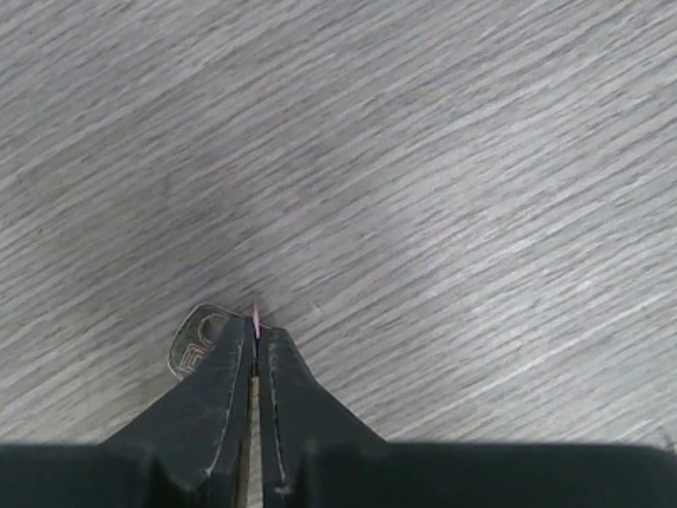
> How far away from the viewer does pixel (81, 300) sit? Roughly is fine. Reply in plain English.
Its depth is about 15 centimetres.
> How far away from the viewer does pixel (518, 15) sit? Roughly is fine. Reply in plain English.
Its depth is about 15 centimetres.
> How far away from the viewer does pixel (72, 349) sit? Roughly is fine. Reply in plain English.
Its depth is about 15 centimetres.
> How far away from the viewer does pixel (232, 230) sit? Roughly is fine. Reply in plain English.
Its depth is about 15 centimetres.
> How far away from the viewer does pixel (515, 217) sit? Roughly is fine. Reply in plain English.
Its depth is about 16 centimetres.
